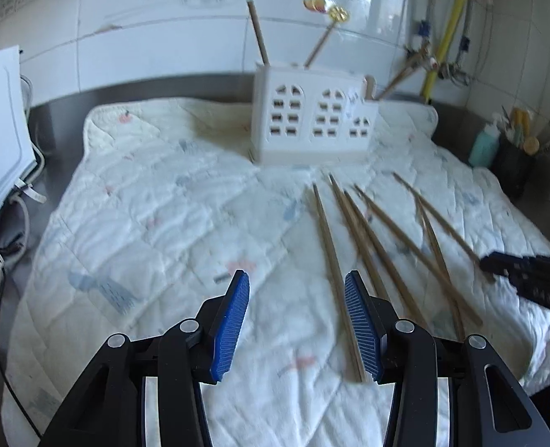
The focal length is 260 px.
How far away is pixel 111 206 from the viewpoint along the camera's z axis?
0.862 ft

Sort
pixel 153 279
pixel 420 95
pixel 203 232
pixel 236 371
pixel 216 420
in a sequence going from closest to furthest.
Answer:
pixel 216 420 < pixel 236 371 < pixel 153 279 < pixel 203 232 < pixel 420 95

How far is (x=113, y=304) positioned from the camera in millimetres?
169

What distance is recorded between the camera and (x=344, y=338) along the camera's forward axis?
170 millimetres

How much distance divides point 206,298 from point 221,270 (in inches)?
1.16

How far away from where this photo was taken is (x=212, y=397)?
0.131 m

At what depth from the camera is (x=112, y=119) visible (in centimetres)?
36.1

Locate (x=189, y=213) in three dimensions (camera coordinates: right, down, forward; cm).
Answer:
(-9.2, -1.0, 26.4)

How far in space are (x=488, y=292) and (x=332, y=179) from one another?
248mm

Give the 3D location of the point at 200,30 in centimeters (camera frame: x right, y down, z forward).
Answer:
(-13.9, -33.2, 34.0)

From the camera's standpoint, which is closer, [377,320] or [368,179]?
[377,320]

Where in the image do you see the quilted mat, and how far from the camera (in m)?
[162,234], 0.237 m

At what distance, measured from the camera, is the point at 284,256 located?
23.0 centimetres

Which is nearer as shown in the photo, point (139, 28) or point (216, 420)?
point (216, 420)

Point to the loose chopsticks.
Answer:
[332,259]

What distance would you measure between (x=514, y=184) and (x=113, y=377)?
71.7 cm

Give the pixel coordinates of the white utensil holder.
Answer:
[315,122]

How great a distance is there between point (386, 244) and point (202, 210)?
0.658ft

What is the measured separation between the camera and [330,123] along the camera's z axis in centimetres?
33.8

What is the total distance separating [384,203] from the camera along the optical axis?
0.310m
